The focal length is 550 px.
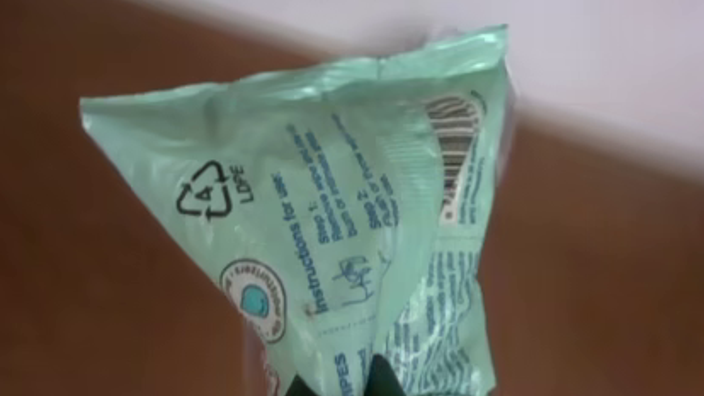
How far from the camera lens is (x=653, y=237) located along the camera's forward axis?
657mm

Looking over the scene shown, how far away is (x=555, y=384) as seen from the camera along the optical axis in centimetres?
51.0

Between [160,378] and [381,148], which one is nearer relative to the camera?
[381,148]

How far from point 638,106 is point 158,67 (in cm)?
53.9

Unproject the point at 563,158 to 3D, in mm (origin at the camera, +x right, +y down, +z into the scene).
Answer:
(253, -47, 660)

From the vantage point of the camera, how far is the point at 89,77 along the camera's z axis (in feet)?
1.565

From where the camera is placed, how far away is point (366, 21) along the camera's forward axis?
561mm

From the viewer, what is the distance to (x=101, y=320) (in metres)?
0.392

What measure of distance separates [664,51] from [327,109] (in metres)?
0.581

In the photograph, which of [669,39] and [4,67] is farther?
[669,39]

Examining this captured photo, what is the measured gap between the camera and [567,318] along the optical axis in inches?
21.71

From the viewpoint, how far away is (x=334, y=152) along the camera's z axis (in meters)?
0.108

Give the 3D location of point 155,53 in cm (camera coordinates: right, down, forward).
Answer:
(-18.4, -13.5, 51.3)

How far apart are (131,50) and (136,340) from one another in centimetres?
26.7

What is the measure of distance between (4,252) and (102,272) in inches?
2.65

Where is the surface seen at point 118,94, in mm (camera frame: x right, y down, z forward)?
(-204, -91, 480)

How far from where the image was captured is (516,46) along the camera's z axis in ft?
1.905

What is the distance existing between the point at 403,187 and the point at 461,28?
494 millimetres

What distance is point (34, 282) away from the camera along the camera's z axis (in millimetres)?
387

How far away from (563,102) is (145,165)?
63.2cm

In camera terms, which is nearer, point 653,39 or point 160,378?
point 160,378

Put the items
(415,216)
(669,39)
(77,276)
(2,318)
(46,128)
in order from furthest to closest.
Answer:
(669,39) → (46,128) → (77,276) → (2,318) → (415,216)

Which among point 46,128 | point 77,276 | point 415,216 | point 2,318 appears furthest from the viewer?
point 46,128
